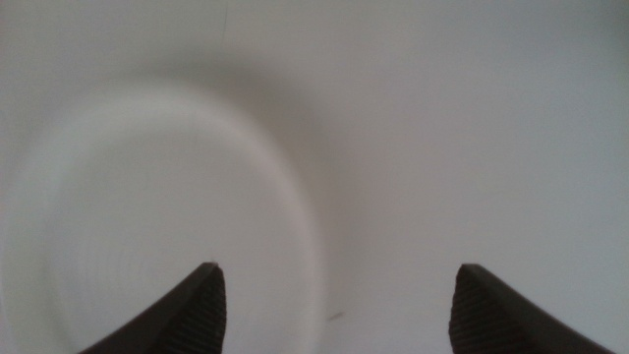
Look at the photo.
### From this vantage point, how far off is the spot at pixel (x=357, y=63)? Roughly is fine.
8 inches

### How far does the spot at pixel (x=256, y=230) lie from the point of view of this shot? Roughly is fine.
9 inches

### Camera distance of the spot at pixel (x=248, y=97)? Roughly is fine.
9 inches

### Of the spot at pixel (x=592, y=291) and the spot at pixel (x=216, y=291), which one is farther from the camera?
the spot at pixel (x=592, y=291)

### Distance of the spot at pixel (x=248, y=97) relative to the spot at pixel (x=368, y=330)? Roughly is fine.
5 inches

### What distance is there between the spot at pixel (x=256, y=230) and the spot at pixel (x=316, y=41)? Roughly is fine.
4 inches

### What's the length of the vector from the spot at pixel (x=216, y=291) to the spot at pixel (x=592, y=291)? Roughly is fine.
7 inches

### What depth does the camera see the spot at pixel (x=316, y=41) at? Roughly is fine.
9 inches

